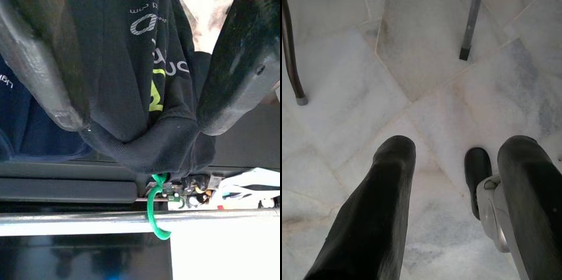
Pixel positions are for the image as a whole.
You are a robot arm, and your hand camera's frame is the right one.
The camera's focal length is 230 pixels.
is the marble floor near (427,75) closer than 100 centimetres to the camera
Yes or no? Yes.
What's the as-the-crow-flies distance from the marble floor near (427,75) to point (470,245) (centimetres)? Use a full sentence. The distance from the marble floor near (427,75) to point (470,245) is 46.4 centimetres.
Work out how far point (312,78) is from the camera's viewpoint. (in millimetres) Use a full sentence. The range from the camera to point (312,78) is 641 millimetres.
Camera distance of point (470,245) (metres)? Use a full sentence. Point (470,245) appears at a camera distance of 0.608 metres.
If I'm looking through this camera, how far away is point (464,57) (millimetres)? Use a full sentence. In camera coordinates, point (464,57) has a depth of 595 millimetres.
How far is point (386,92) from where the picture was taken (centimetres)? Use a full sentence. Point (386,92) has a depth from the camera of 62.4 centimetres.
